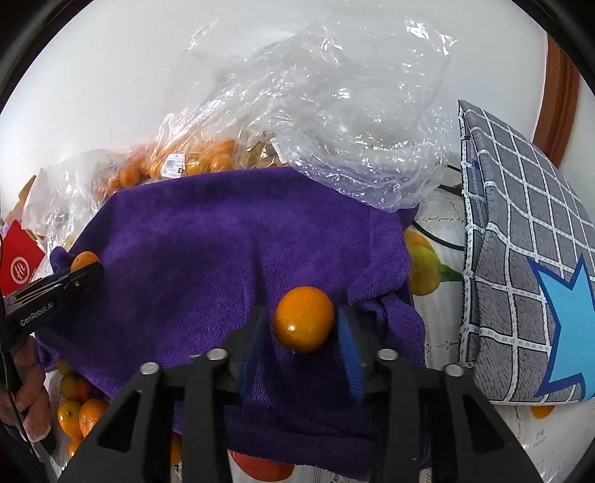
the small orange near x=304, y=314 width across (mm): 30
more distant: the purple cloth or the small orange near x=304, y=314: purple cloth
